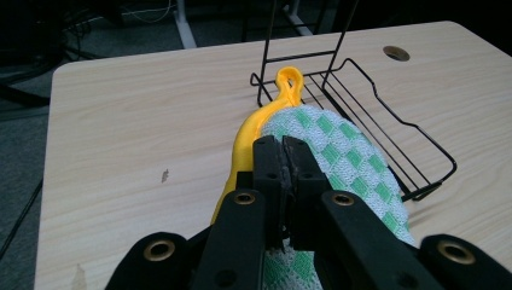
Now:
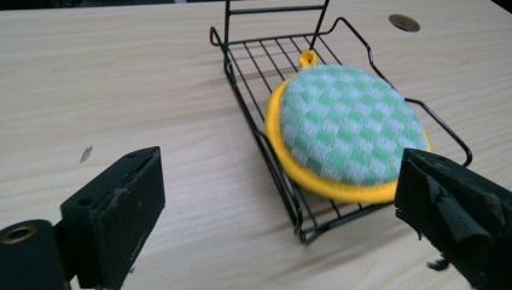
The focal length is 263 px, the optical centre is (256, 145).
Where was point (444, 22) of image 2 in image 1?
[430, 50]
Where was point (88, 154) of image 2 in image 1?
[166, 175]
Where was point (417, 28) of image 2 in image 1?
[407, 57]
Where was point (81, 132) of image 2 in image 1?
[157, 158]
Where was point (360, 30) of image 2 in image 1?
[361, 62]
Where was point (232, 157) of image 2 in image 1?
hidden
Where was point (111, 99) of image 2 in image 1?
[174, 131]
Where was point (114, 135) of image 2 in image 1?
[182, 160]
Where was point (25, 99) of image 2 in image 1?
[110, 134]
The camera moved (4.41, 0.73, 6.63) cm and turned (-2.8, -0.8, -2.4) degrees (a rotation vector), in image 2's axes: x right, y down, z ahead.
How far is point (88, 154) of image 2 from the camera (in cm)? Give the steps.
Match in image 1: (166, 175)
Lens distortion: small
With the camera's turn undone = (166, 175) rotated by (2.8, 0.8, 2.4) degrees = (170, 158)
Disparity in x = 170 - 88 = 82 px
Pixels from centre = 170 - 256 = -86 px
Depth = (focal length * move right - pixels from centre * move ahead) / disparity = (263 * 4.41 - (-86) * 6.63) / 82 = (1159.83 - (-570.18)) / 82 = 1730.01 / 82 = 21.1 cm
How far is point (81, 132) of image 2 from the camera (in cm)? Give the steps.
Match in image 1: (157, 158)
Lens distortion: small
With the camera's turn undone = (157, 158) rotated by (2.8, 0.8, 2.4) degrees = (161, 141)
Disparity in x = 161 - 81 = 80 px
Pixels from centre = 161 - 256 = -95 px
Depth = (focal length * move right - pixels from centre * move ahead) / disparity = (263 * 4.41 - (-95) * 6.63) / 80 = (1159.83 - (-629.85)) / 80 = 1789.68 / 80 = 22.4 cm
